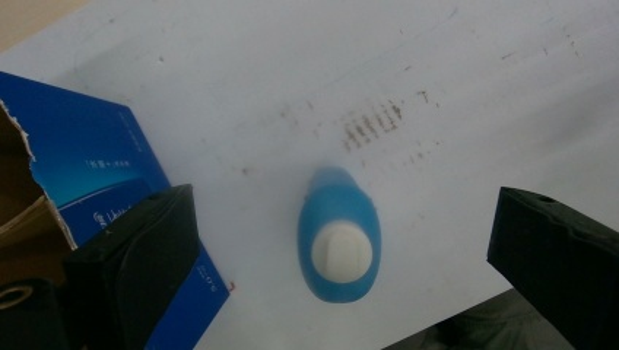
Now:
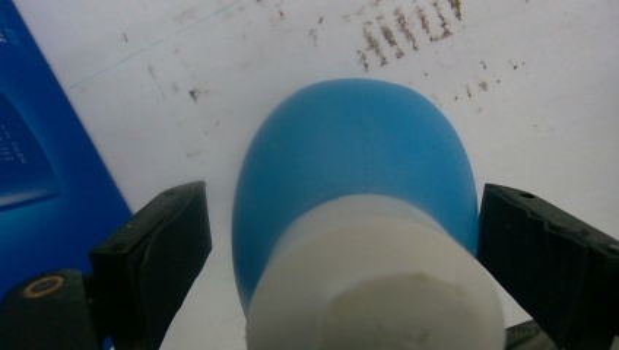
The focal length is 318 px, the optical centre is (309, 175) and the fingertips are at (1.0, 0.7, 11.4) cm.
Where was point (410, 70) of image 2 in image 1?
[375, 149]
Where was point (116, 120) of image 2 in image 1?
[196, 189]
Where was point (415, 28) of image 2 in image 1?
[375, 125]
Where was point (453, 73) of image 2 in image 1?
[401, 149]
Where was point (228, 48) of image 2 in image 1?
[265, 143]
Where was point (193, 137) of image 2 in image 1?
[244, 197]
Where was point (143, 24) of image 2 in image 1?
[215, 132]
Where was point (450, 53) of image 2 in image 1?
[397, 138]
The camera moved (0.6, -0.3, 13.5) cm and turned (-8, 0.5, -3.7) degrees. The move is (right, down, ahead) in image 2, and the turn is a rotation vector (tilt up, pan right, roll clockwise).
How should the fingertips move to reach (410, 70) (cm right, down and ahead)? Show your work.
Match in image 1: (375, 149)
Lens distortion: small
Without the rotation = (375, 149) rotated by (8, -0.5, 3.7) degrees = (376, 108)
Parallax in y = 108 - 70 = 38 px
Pixels from centre = 108 - 175 = -67 px
Depth = (focal length × move down - pixels from centre × move ahead) / parallax = (318 × (-0.3) - (-67) × 13.5) / 38 = (-95.4 - (-904.5)) / 38 = 809.1 / 38 = 21.3 cm
Right of the camera = (x - centre x) × depth / focal length = (410 - 309) × 21.3 / 318 = 6.8 cm
Down from the camera = (y - centre y) × depth / focal length = (70 - 175) × 21.3 / 318 = -7.0 cm
From the fingertips = (right, down, depth) - fingertips = (6.8, -7.0, 21.3) - (1.0, 0.7, 11.4) = (5.8, -7.7, 9.9) cm
Between the fingers? no
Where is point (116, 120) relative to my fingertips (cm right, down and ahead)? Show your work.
Match in image 1: (196, 189)
Lens distortion: small
Without the rotation = (196, 189) rotated by (8, -0.5, 3.7) degrees = (193, 137)
Parallax in x = 193 - 116 = 77 px
Pixels from centre = 193 - 309 = -116 px
Depth = (focal length × move right - pixels from centre × move ahead) / parallax = (318 × 0.6 - (-116) × 13.5) / 77 = (190.8 - (-1566)) / 77 = 1756.8 / 77 = 22.8 cm
Right of the camera ≈ -14.0 cm
Down from the camera ≈ -4.0 cm
From the fingertips = (right, down, depth) - fingertips = (-14.0, -4.0, 22.8) - (1.0, 0.7, 11.4) = (-15.0, -4.7, 11.4) cm
Between the fingers? no
